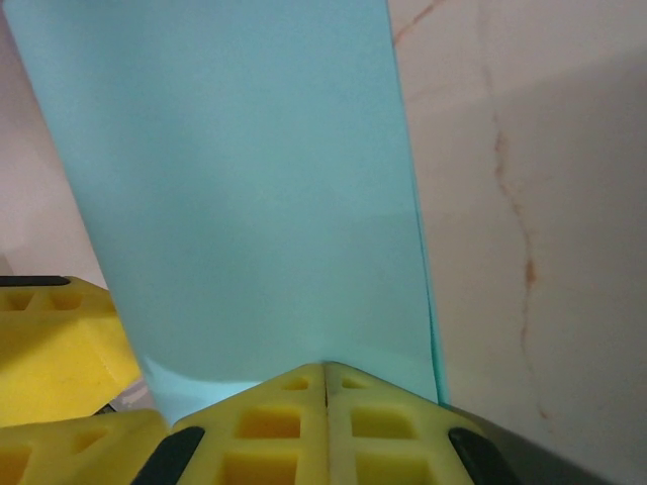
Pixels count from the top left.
Question: dist the spot at (474, 380) to the spot at (306, 295) (inches)?
Answer: approx. 1.4 inches

Question: Depth estimate for the spot at (124, 106), please. (Unit: inches)
Answer: approx. 3.3 inches

Question: Answer this for the image: the spot at (474, 380) closer to the camera than the spot at (228, 329)? Yes or no?
Answer: yes

Question: Calculate the distance from the spot at (337, 332) to the spot at (249, 154). (Unit: inches)
Answer: approx. 1.6 inches

Question: How far is the spot at (273, 50) from where the picture was taken (inches)?
Answer: approx. 2.5 inches

Question: Distance of the spot at (249, 154) from the lens (inches)?
Answer: approx. 3.0 inches

